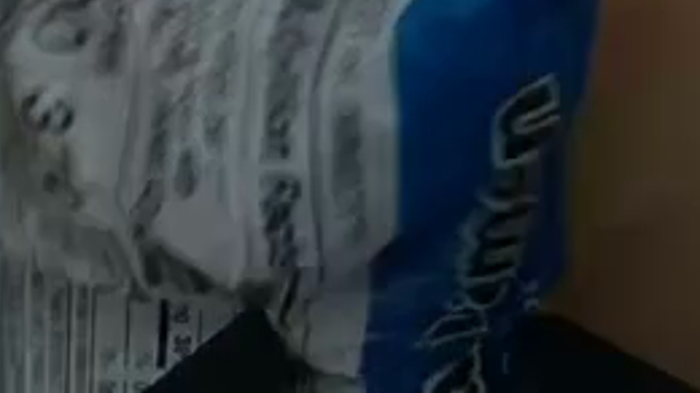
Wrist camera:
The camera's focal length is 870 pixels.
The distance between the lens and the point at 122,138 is 0.09 meters.
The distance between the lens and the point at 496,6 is 0.08 meters.
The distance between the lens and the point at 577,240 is 0.10 meters.
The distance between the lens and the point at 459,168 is 0.08 meters.
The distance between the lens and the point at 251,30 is 0.08 meters.
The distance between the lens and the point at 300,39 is 0.08 meters.
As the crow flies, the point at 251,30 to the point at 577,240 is 0.05 meters.
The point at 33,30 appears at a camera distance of 0.09 meters.
